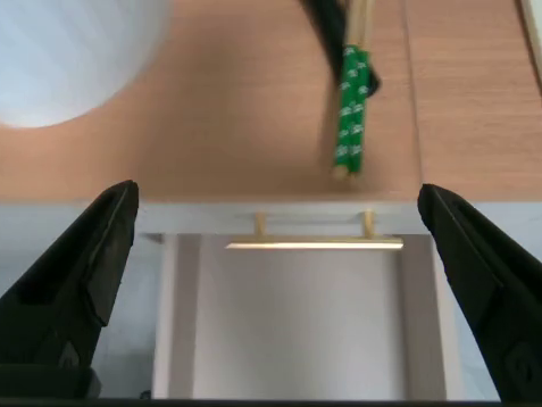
The scene depth at point [482, 168] is 21.3 cm.
The camera is separated from point [124, 169] by 22.0 cm.
Measured point to point, point [253, 172] and point [328, 190] are 4.5 cm apart.
The distance from the camera to point [238, 88] comes out to 23.5 cm.
Along the camera's viewing axis, point [328, 190] is 21.4 cm out.
Relative to the camera, point [253, 172] sits at a depth of 21.8 cm.
